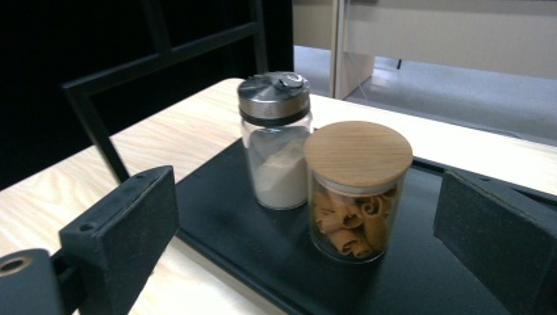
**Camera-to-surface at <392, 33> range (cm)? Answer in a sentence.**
I'd estimate 143.8cm.

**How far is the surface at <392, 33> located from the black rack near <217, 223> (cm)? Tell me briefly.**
roughly 151.7cm

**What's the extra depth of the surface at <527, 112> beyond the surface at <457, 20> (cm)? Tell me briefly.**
34.0cm, approximately.

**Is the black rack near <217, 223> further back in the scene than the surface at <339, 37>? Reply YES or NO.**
NO

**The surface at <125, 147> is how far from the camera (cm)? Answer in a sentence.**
It's roughly 37.5cm from the lens.

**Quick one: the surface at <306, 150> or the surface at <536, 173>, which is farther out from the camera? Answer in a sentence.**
I think the surface at <536, 173>.

